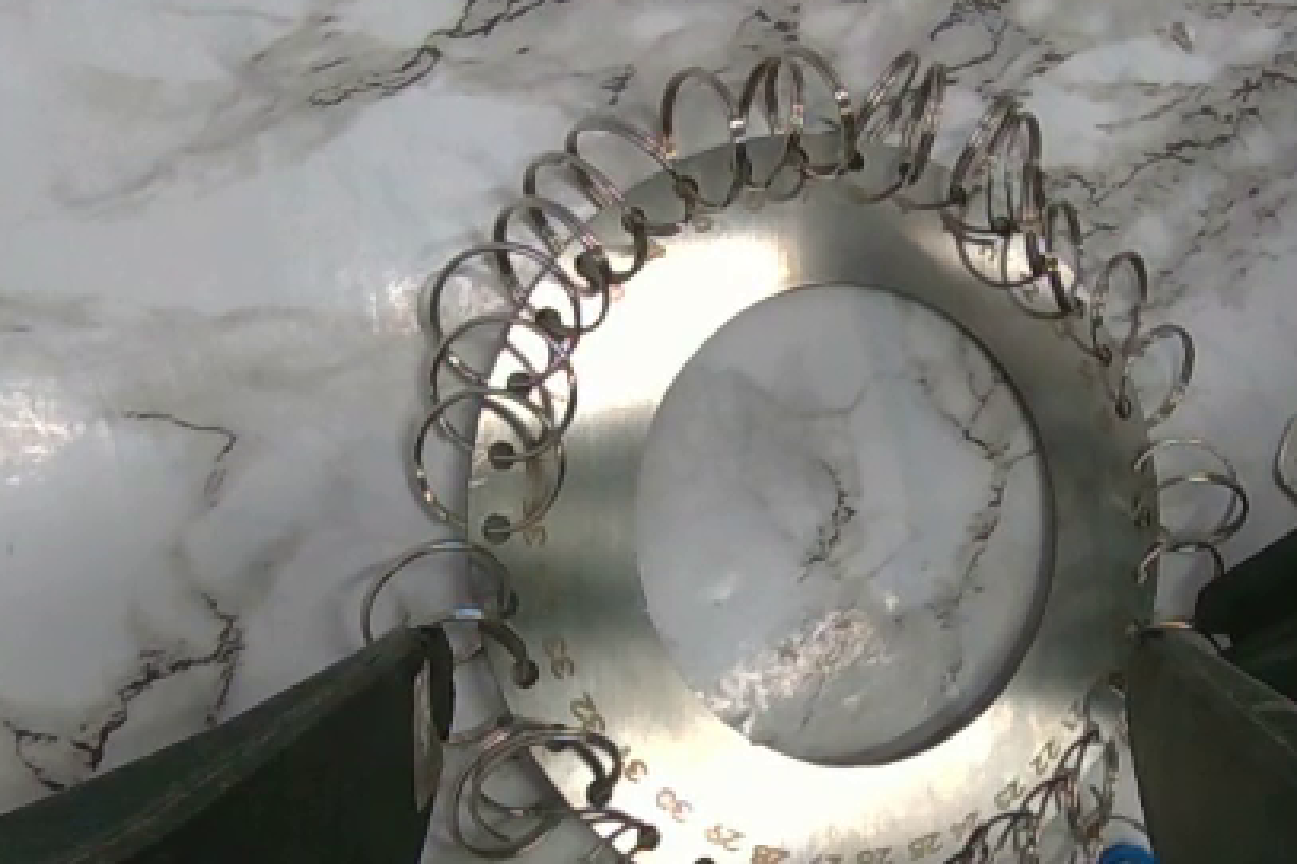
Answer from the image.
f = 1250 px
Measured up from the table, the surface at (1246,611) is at 0.7 inches.
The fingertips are 2.5 inches off the table.
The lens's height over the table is 7.7 inches.
